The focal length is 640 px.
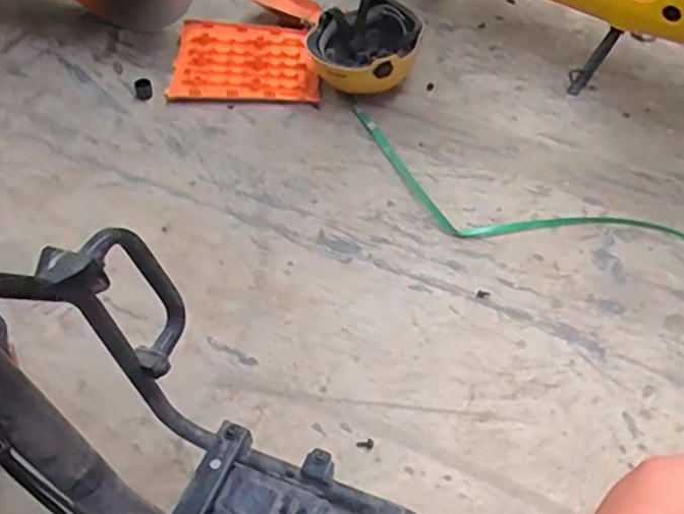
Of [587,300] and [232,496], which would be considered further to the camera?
[587,300]

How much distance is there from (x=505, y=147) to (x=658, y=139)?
13.80 inches

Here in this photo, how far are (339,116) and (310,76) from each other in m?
0.132

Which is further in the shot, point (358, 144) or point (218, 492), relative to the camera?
point (358, 144)

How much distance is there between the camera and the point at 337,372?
1007 mm

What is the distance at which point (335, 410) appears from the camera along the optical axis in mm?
970

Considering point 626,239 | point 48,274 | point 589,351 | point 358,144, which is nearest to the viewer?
point 48,274

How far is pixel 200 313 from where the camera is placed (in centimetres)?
104.4

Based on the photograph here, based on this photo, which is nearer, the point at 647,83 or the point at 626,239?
the point at 626,239

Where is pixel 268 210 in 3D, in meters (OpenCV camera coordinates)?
(-0.139, -0.088, 1.210)

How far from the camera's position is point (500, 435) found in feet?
3.140

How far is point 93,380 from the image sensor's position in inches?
37.81

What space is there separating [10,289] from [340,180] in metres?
0.891

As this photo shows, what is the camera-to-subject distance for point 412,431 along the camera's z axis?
0.959m

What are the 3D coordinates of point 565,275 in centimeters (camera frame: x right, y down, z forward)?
(40.4, 3.3, 116.5)

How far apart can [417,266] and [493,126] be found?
17.69 inches

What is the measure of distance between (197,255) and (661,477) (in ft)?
3.124

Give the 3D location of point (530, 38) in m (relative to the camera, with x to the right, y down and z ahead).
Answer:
(0.487, -0.565, 1.660)

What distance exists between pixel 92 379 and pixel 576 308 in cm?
79.9

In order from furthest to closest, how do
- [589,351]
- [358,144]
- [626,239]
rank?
[358,144] > [626,239] > [589,351]

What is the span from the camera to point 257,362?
39.51 inches

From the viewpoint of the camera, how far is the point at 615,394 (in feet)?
3.297

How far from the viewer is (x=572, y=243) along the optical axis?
47.78 inches
